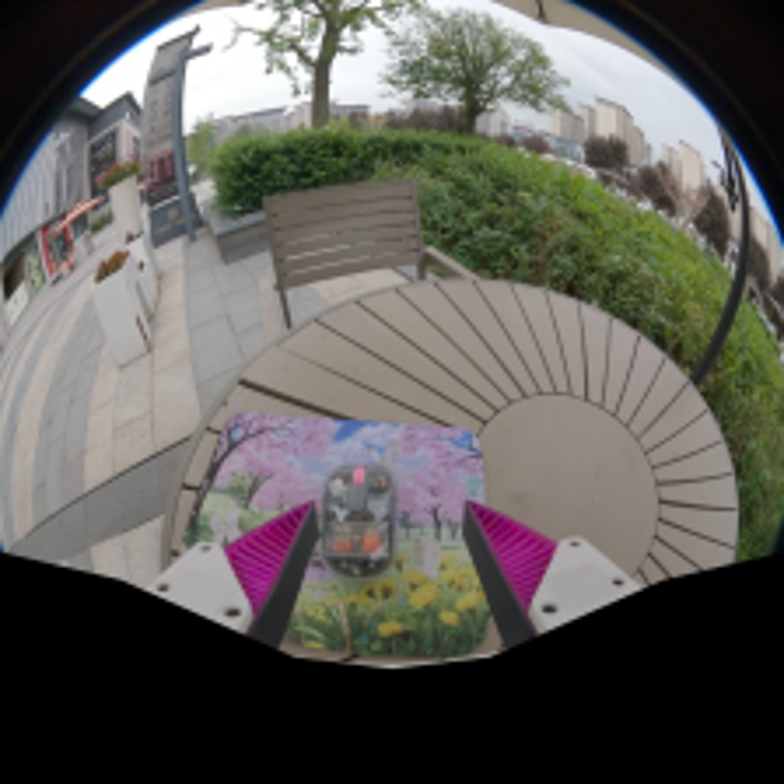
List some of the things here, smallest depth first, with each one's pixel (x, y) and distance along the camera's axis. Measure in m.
floral mouse pad: [390, 568]; 0.212 m
tree: [243, 488]; 0.252 m
tree: [239, 432]; 0.294 m

